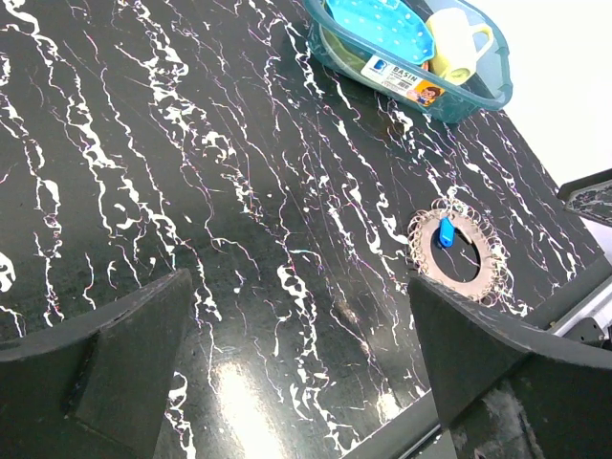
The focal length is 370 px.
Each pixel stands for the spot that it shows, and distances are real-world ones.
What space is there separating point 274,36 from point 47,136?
354mm

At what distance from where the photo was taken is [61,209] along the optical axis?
0.365 m

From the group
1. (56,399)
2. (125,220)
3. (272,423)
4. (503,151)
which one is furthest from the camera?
(503,151)

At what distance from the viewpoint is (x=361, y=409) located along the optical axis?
392 millimetres

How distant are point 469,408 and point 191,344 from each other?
0.312 metres

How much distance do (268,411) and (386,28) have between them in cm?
60.2

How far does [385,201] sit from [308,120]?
15.9cm

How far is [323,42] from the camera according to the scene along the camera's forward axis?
1.816ft

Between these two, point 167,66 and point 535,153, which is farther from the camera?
point 535,153

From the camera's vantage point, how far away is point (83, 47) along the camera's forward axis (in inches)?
17.61

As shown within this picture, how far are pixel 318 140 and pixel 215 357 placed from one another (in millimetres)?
315

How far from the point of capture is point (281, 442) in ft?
1.156

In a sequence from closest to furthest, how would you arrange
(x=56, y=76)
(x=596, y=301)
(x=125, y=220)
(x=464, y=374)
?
(x=464, y=374)
(x=125, y=220)
(x=56, y=76)
(x=596, y=301)

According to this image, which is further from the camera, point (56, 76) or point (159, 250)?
point (56, 76)

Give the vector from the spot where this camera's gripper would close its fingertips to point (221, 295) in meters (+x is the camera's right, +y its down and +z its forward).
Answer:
(-0.088, 0.045, 0.239)

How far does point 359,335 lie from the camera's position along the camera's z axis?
16.71 inches

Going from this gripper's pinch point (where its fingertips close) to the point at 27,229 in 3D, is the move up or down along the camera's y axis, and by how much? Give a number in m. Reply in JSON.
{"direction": "up", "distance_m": 0.023}

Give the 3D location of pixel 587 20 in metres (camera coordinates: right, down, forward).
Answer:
(0.464, -0.352, 0.612)

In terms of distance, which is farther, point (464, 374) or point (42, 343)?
point (464, 374)

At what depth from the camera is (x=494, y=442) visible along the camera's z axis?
0.083 meters

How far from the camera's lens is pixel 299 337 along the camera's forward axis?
1.312 feet

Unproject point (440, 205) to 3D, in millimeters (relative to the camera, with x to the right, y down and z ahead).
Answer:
(198, -41, 555)

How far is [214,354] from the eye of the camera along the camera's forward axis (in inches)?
14.28

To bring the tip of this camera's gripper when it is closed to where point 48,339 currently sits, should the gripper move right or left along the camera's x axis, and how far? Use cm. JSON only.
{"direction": "left", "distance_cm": 5.3}

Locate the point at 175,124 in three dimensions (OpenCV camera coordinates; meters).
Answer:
(-0.160, -0.131, 0.449)

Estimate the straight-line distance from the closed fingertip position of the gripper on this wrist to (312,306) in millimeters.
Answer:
277

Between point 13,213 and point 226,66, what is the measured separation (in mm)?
316
